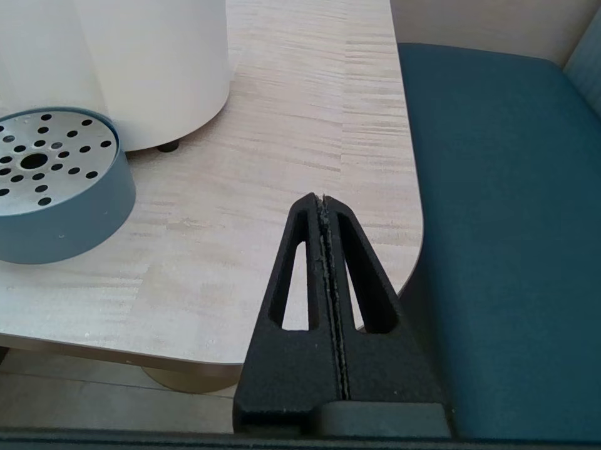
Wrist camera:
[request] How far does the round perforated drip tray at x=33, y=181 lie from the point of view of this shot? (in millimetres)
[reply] 258 mm.
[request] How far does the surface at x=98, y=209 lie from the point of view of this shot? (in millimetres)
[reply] 270 mm.
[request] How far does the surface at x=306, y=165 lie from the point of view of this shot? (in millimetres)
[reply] 357 mm.
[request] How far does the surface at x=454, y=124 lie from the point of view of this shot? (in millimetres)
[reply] 962 mm.
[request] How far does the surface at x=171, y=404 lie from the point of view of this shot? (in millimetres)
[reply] 994 mm.
